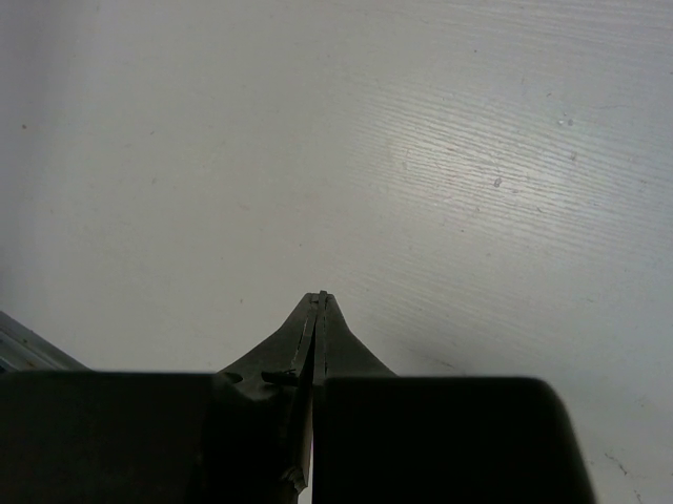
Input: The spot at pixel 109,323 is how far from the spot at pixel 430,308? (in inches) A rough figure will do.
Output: About 12 in.
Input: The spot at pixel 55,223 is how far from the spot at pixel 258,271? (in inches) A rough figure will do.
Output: About 10 in.
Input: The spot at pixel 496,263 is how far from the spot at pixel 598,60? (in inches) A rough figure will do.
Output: About 5 in.
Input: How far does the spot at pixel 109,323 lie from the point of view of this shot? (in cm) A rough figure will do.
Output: Approximately 40 cm.
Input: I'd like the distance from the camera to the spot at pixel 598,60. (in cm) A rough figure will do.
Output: About 25 cm from the camera.
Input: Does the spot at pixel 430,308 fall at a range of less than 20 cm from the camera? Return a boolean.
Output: False
